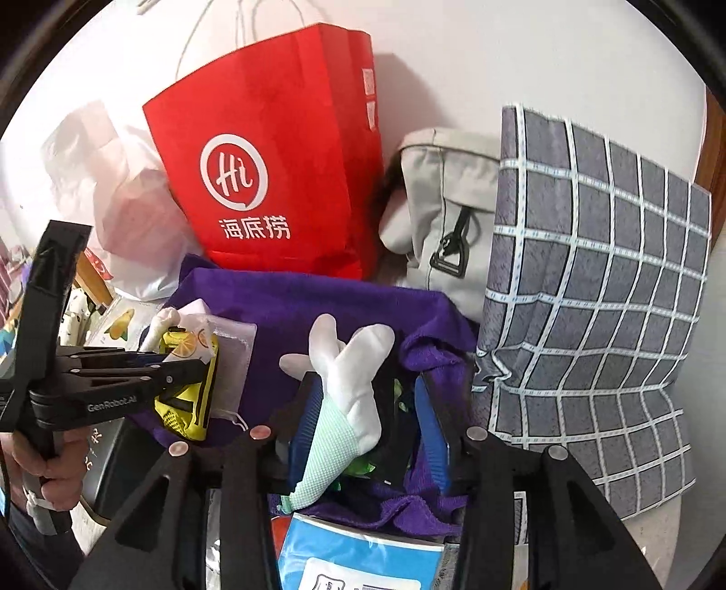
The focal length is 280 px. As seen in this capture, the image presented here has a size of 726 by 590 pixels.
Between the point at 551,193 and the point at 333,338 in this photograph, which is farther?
the point at 333,338

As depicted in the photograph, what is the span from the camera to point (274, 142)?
19.3 cm

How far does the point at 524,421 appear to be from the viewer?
18.0cm

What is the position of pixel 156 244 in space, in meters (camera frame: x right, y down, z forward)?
(-0.287, -0.086, 0.289)

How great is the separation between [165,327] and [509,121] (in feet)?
1.102

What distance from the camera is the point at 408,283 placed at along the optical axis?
0.296m

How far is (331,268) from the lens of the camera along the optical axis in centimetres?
28.6

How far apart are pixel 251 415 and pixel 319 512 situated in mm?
120

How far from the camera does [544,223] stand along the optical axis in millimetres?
139

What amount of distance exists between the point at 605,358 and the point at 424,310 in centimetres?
17.7

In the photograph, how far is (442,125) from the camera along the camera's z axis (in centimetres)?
25.4

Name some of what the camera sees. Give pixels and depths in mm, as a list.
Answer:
- white glove (354, 381): 172 mm
- gray checked cushion (590, 309): 157 mm

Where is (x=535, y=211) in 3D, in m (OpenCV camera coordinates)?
(0.099, -0.058, 0.139)

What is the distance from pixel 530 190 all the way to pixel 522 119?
0.048 meters

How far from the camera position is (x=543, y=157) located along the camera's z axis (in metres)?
0.128

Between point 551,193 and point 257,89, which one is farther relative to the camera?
point 257,89

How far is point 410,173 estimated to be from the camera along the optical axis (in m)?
0.211

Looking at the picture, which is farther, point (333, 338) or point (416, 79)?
point (416, 79)
